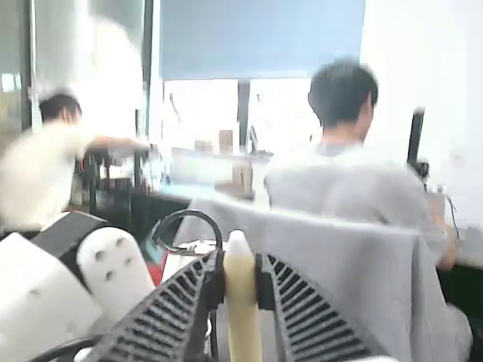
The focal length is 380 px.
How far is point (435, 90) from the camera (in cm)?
219.8
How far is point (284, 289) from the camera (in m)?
0.112
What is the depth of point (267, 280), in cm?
12.4
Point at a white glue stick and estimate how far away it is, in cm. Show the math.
Pixel: (242, 299)
Endpoints: (228, 316), (258, 314)
Size in pixels = √((258 − 228)² + (316 − 314)²) = 30 px
Real size ≈ 1.1 cm
Depth = focal length × real size ÷ size in pixels = 380 × 1.1 ÷ 30 = 13.9 cm
